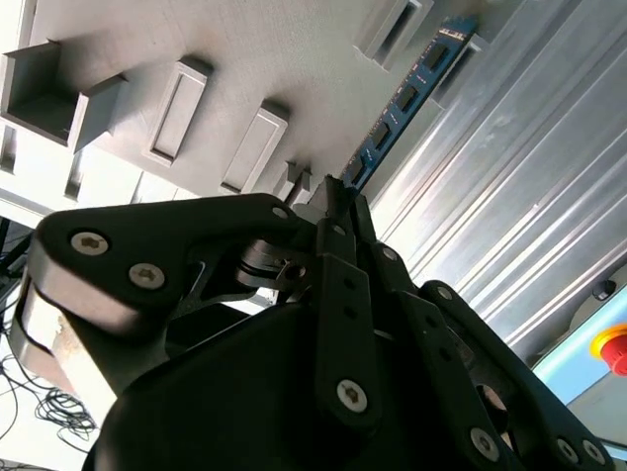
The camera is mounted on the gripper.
distance from camera to the point at [57, 289]? (Unit: m)
=> around 0.071 m
distance from the point at [516, 199] to the point at [554, 311]? (Unit: m)
=> around 0.117 m
How far is the point at [554, 311] from me, looking through this camera? (Unit: m)
=> around 0.317 m
I want the one farther from the camera, the point at [360, 78] or the point at [45, 175].
=> the point at [45, 175]
What's the distance to the point at [516, 199] from the camera position? (Unit: m)
=> around 0.262 m
Next, the distance between the point at [360, 78] and the point at [45, 175]. (Unit: m)
=> around 0.207 m
what's the real distance the point at [57, 289] to the point at [517, 18]
(Unit: m)
=> around 0.236 m
What distance is the point at [517, 18] from the camera at? (Unit: m)
=> around 0.202 m
